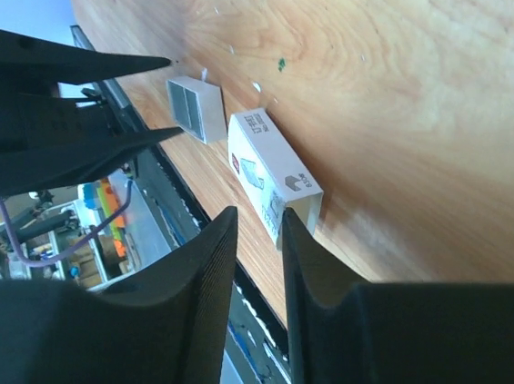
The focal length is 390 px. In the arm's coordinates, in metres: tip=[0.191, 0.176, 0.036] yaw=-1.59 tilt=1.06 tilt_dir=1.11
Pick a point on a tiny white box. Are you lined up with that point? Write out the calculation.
Tiny white box: pixel (194, 95)
Going straight down, the gripper lands at: (273, 210)
Gap right in the image ≈ -0.087 m
Gap up in the image ≈ 0.021 m
Image right, in the arm's axes = (cos(yaw), sin(yaw)) = (cos(-1.59), sin(-1.59)) = (-0.019, -1.000)
Image up, in the arm's axes = (-sin(yaw), cos(yaw)) = (1.000, -0.019)
Move = gap right × image right + gap up × image up = -0.087 × (-0.019, -1.000) + 0.021 × (1.000, -0.019) = (0.023, 0.087) m
New position = tip + move = (0.191, 0.176) + (0.023, 0.087) = (0.214, 0.263) m
Distance to move = √(0.023² + 0.087²) = 0.090 m
Lined up (within 0.02 m)? 0.090 ≥ 0.02, so no
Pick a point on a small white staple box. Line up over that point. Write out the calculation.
Small white staple box: pixel (277, 180)
Going straight down, the gripper lands at: (273, 210)
Gap right in the image ≈ 0.000 m
Gap up in the image ≈ 0.013 m
Image right, in the arm's axes = (cos(yaw), sin(yaw)) = (cos(-1.59), sin(-1.59)) = (-0.019, -1.000)
Image up, in the arm's axes = (-sin(yaw), cos(yaw)) = (1.000, -0.019)
Move = gap right × image right + gap up × image up = 0.000 × (-0.019, -1.000) + 0.013 × (1.000, -0.019) = (0.013, 0.000) m
New position = tip + move = (0.191, 0.176) + (0.013, 0.000) = (0.204, 0.176) m
Distance to move = √(0.013² + 0.000²) = 0.013 m
Lined up to begin with (within 0.02 m)? 0.013 < 0.02, so yes
